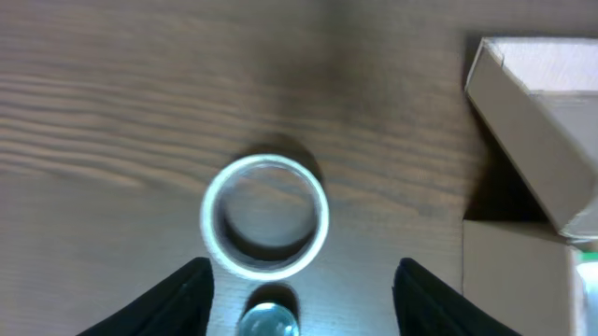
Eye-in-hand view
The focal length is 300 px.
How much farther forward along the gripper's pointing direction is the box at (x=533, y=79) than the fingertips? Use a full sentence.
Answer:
The axial distance from the jaws to the box at (x=533, y=79) is 0.166 metres.
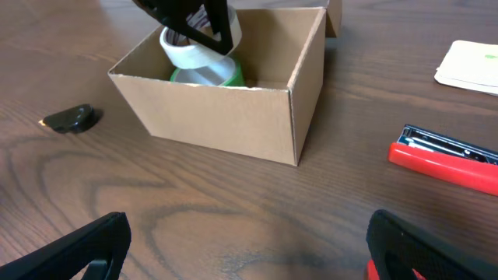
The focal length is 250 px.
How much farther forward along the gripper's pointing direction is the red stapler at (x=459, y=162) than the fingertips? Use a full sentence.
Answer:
The axial distance from the jaws to the red stapler at (x=459, y=162) is 0.108 metres.
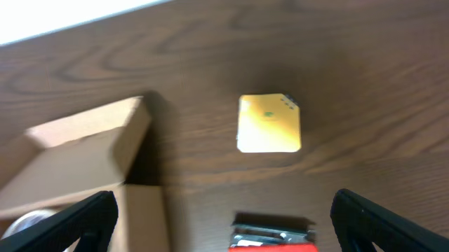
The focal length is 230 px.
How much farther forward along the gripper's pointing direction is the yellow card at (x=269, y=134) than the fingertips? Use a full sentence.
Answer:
The axial distance from the jaws to the yellow card at (x=269, y=134) is 0.204 metres.
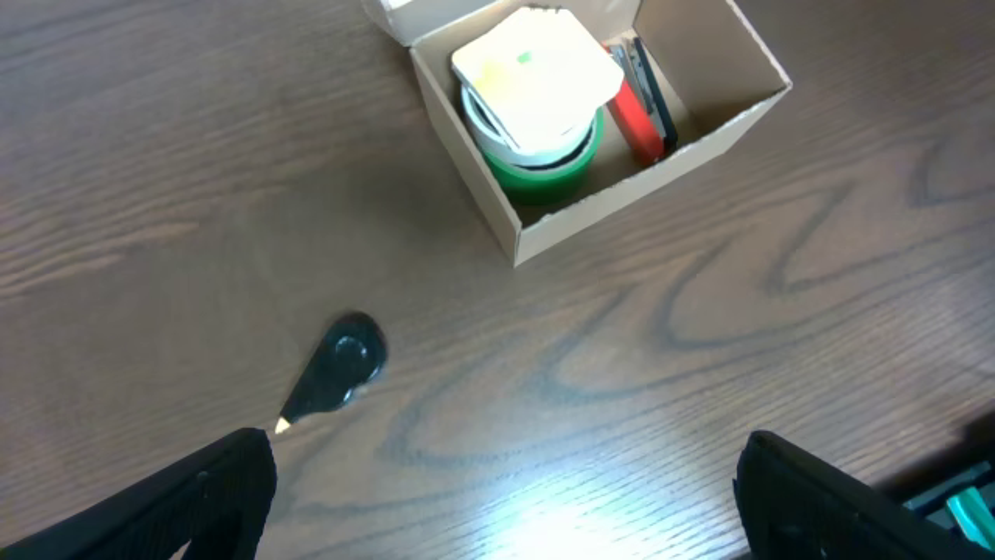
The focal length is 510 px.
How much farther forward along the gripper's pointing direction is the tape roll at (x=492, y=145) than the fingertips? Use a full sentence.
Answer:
The axial distance from the jaws to the tape roll at (x=492, y=145) is 0.248 metres.
